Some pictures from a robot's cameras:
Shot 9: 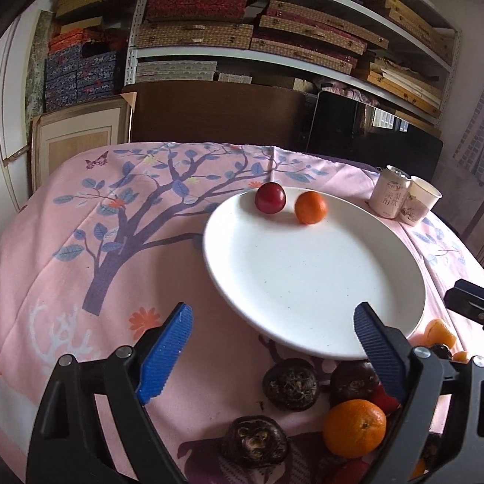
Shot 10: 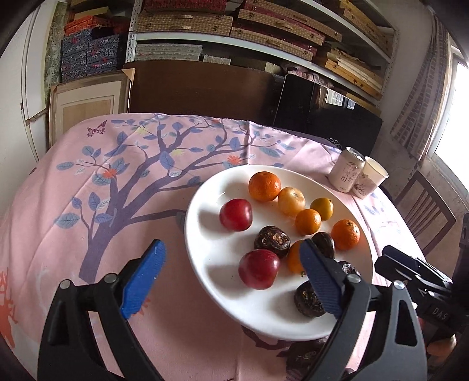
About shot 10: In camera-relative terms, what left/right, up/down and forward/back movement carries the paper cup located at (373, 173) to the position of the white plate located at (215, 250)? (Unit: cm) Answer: left 32.7, down 10.5 and back 11.2
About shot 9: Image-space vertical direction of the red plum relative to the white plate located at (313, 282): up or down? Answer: up
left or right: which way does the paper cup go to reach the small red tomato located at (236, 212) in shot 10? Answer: left
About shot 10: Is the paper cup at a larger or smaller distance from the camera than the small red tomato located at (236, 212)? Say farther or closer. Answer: farther
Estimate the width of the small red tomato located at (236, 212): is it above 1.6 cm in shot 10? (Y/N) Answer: Y.
